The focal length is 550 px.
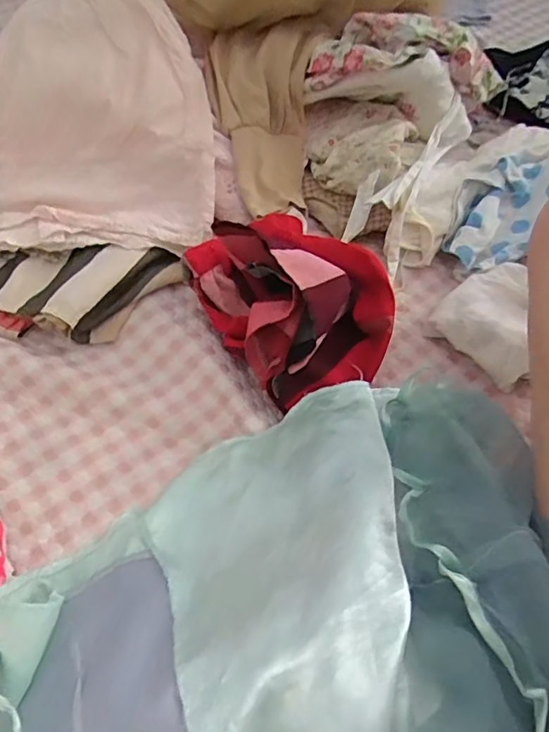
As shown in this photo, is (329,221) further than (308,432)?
Yes

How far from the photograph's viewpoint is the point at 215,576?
40.3cm

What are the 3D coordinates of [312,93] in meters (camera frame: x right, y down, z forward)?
(0.045, -0.319, 0.645)

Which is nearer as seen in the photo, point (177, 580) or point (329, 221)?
point (177, 580)

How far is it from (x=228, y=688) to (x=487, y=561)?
183 millimetres

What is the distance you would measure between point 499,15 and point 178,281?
0.764 metres

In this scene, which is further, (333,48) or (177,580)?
(333,48)

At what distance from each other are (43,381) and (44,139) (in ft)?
0.904

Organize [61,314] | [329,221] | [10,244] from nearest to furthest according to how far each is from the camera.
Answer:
[61,314], [10,244], [329,221]

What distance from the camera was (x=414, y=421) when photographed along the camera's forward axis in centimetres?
52.7

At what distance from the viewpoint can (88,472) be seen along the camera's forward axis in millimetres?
505

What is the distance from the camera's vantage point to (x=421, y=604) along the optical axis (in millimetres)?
381

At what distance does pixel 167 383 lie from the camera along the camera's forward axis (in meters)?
0.557

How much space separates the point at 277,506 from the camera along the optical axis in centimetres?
42.7

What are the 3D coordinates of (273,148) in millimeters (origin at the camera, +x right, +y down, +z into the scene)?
(-1, -262, 661)

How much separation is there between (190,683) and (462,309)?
16.91 inches

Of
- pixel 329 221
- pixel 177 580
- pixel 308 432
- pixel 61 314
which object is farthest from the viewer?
pixel 329 221

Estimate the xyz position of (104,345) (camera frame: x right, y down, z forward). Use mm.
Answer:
(-179, -22, 579)

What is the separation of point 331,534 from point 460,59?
1.986 ft

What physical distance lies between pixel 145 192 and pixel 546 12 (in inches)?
29.02

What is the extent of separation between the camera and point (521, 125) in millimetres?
745

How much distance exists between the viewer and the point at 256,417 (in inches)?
20.67

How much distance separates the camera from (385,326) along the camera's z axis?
0.534 meters
